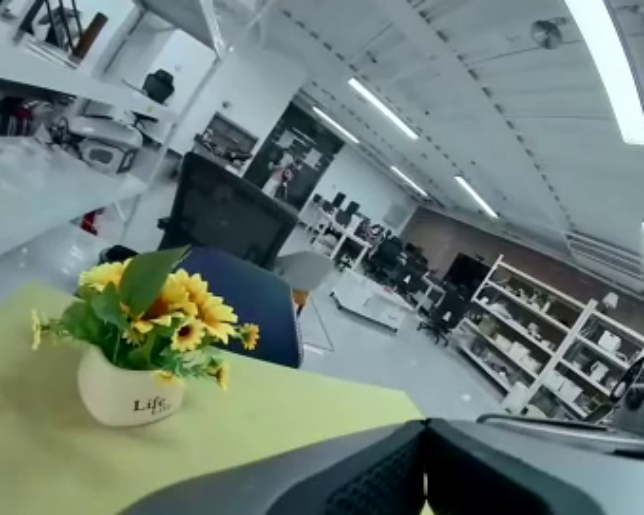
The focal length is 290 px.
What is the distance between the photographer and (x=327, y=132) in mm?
4352

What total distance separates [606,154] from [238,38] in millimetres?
2938

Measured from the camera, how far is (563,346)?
2.657 metres

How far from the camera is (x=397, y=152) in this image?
4222mm

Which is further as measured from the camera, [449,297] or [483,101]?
[449,297]

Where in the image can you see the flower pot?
(137,348)

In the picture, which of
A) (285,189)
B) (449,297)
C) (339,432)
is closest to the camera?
(339,432)

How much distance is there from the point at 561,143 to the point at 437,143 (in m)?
2.074

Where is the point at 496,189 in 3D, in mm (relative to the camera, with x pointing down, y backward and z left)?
(-1139, -3869, -2652)

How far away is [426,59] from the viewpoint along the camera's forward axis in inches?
97.05

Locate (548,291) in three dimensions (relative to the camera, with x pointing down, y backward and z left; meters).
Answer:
(0.459, -3.173, -3.127)

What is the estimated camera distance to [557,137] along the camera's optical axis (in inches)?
79.59

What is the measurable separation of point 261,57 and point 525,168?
405.4cm

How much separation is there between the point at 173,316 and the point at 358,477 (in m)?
0.256

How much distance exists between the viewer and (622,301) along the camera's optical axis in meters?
2.362

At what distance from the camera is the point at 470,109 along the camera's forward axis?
106.48 inches

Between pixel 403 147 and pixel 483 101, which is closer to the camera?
pixel 483 101

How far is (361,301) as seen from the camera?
11.075 feet
